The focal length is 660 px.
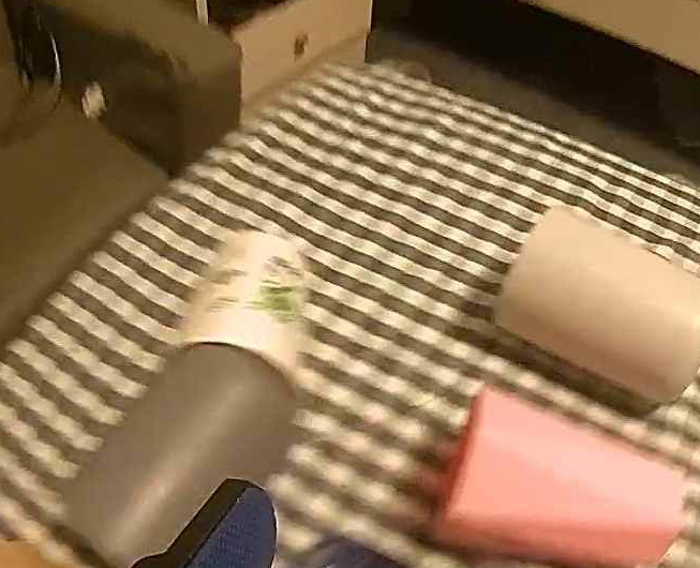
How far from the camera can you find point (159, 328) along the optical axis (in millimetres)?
368

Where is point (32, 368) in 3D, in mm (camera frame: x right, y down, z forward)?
(-190, 46, 354)

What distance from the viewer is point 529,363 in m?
0.343

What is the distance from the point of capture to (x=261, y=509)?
11.2cm

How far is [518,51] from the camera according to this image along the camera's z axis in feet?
4.902

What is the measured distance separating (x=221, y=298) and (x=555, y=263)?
15.9 centimetres

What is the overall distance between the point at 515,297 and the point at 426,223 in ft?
0.360

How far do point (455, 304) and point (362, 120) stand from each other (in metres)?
0.180

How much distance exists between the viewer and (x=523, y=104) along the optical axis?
1366 millimetres

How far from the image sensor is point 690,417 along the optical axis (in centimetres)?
31.3

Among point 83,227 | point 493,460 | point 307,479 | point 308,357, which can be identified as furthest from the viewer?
point 83,227

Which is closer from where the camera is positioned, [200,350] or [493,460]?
[493,460]

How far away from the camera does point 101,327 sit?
14.58 inches

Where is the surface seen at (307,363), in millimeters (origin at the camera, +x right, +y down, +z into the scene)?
(-23, 42, 350)

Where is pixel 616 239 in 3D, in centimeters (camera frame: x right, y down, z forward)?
(13.2, -2.3, 31.0)

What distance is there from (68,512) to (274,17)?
42.91 inches

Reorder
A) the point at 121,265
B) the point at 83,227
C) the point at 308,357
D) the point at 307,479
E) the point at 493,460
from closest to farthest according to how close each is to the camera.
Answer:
1. the point at 493,460
2. the point at 307,479
3. the point at 308,357
4. the point at 121,265
5. the point at 83,227

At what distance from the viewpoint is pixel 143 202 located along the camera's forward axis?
0.769 metres

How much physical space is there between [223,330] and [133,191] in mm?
540

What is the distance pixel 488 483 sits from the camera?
0.801ft

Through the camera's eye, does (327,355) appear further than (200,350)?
Yes

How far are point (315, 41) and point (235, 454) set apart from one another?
1.159m

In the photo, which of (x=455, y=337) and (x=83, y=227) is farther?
(x=83, y=227)
